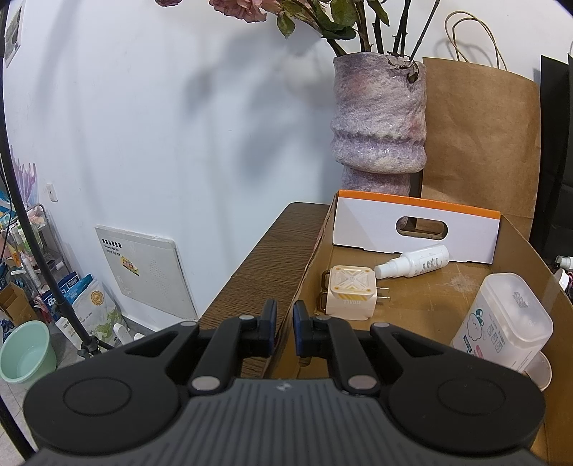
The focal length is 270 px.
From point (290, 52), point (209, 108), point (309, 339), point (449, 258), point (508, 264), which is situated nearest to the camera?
point (309, 339)

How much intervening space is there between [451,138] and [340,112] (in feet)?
0.560

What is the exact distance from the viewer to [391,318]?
0.755 feet

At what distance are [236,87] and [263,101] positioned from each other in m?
0.063

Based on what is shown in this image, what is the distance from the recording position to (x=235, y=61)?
0.412m

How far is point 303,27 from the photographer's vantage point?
0.349 metres

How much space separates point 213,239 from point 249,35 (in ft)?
1.526

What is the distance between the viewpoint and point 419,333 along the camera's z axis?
0.211m

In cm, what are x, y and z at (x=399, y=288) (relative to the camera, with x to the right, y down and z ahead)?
(12.1, 5.2, 26.4)

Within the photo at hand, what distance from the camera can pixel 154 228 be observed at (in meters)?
0.703

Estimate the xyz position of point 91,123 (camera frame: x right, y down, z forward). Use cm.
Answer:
(-59.3, -35.4, 59.9)

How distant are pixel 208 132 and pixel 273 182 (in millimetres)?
173

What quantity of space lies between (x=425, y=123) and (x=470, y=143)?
0.273ft

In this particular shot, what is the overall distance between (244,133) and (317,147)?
145mm

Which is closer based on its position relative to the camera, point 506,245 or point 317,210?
point 506,245

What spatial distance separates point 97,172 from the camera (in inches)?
27.10

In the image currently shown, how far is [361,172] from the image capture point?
33.7 cm

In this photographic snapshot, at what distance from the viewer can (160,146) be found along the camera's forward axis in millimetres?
560

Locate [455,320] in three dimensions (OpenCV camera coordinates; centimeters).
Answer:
(16.6, 8.0, 21.7)

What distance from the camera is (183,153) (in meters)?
0.548

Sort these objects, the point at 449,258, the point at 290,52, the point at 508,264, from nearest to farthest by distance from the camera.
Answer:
the point at 508,264 → the point at 449,258 → the point at 290,52

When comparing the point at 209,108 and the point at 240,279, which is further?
the point at 209,108
